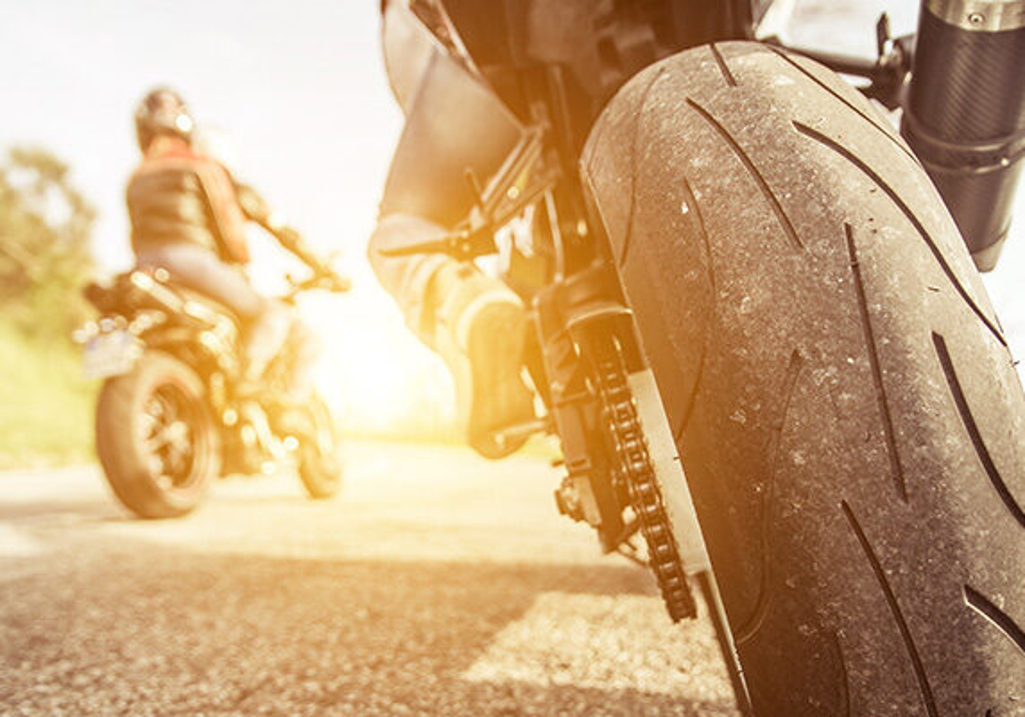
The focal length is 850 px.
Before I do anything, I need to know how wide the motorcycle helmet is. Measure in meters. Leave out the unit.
0.26
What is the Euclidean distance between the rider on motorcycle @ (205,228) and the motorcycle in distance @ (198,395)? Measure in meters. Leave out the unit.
0.89
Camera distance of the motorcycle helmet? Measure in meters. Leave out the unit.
4.16
